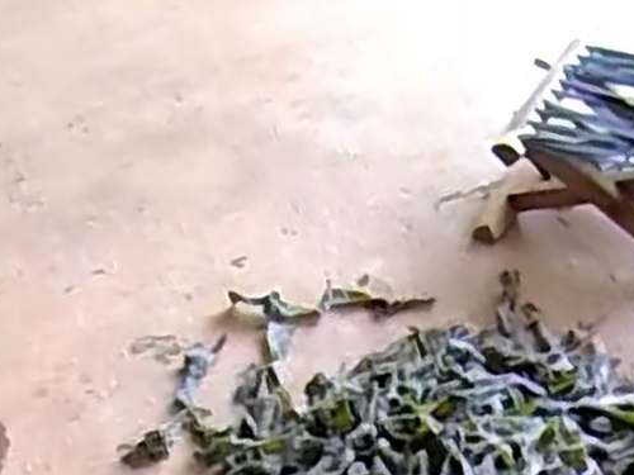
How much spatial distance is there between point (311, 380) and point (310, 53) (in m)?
0.65

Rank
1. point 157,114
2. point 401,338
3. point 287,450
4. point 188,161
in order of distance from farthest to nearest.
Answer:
point 157,114 > point 188,161 > point 401,338 > point 287,450

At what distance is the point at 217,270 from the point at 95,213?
179 mm

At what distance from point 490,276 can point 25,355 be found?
0.48 m

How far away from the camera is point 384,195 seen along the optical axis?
1169 mm

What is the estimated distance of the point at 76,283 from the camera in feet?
3.46

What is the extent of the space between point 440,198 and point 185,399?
0.43 m

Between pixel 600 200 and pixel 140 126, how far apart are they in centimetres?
58.5

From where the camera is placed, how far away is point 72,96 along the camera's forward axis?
1.35 m

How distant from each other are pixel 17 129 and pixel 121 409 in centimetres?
56.3

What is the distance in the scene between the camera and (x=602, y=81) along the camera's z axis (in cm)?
110.0

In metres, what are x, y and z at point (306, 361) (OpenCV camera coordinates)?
(-0.010, 0.117, 0.934)

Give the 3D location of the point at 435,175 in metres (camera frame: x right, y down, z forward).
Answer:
(0.150, -0.079, 1.269)

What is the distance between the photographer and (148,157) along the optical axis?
1.20 m

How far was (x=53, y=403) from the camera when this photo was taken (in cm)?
93.0

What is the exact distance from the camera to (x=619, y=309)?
1.04 metres

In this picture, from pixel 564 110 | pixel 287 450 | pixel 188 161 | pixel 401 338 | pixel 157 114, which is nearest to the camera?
pixel 287 450

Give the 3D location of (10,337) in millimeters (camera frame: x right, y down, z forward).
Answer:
(-308, 101, 996)

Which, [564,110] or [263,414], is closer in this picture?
[263,414]

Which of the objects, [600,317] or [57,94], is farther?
[57,94]

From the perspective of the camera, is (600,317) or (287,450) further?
(600,317)

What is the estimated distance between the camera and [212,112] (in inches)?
50.35

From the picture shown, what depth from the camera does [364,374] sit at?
90.9 centimetres
